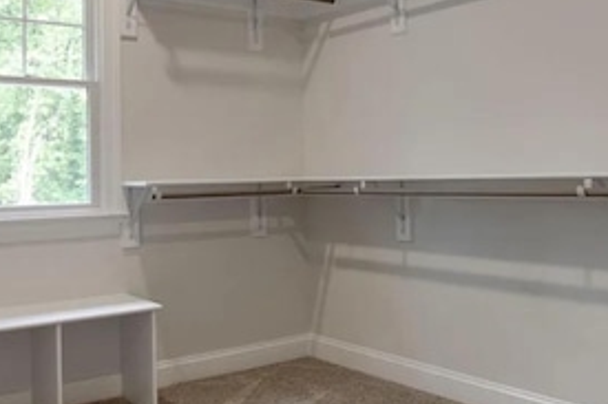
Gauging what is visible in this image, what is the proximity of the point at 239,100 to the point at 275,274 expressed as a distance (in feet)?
3.45

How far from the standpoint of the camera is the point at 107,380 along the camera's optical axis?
358 cm

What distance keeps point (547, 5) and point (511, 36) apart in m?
0.20

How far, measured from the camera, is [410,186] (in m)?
3.73

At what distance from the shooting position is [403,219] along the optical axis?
3.81 meters

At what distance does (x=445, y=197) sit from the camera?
3554 millimetres

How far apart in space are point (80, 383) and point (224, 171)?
1381 mm

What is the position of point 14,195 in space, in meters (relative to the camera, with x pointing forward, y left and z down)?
(3.33, 1.41, -0.03)

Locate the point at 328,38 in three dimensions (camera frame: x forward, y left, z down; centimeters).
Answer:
(422, -13, -95)

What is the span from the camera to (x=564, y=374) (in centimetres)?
315

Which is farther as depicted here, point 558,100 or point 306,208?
point 306,208

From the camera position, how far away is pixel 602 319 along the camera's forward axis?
3.02 meters

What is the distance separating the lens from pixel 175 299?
384 cm

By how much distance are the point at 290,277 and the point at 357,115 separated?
1049 mm

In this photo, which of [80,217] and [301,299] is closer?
[80,217]

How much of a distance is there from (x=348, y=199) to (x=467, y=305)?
3.18 ft

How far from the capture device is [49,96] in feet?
11.3

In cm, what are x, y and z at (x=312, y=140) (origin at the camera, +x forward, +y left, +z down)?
(433, -4, -37)

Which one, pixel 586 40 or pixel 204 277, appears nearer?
pixel 586 40

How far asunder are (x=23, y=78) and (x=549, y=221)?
2507mm

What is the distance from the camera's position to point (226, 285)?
159 inches
